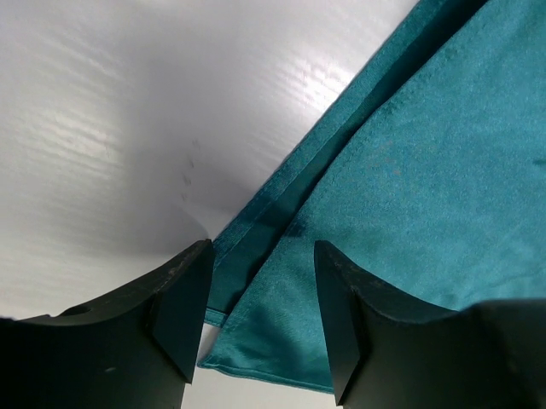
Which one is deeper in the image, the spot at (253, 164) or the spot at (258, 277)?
The spot at (258, 277).
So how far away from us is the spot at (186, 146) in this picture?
Around 12.7 cm.
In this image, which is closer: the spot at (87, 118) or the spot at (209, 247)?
The spot at (87, 118).
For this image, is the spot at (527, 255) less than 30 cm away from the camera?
Yes.
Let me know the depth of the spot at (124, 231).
Around 13.7 cm.
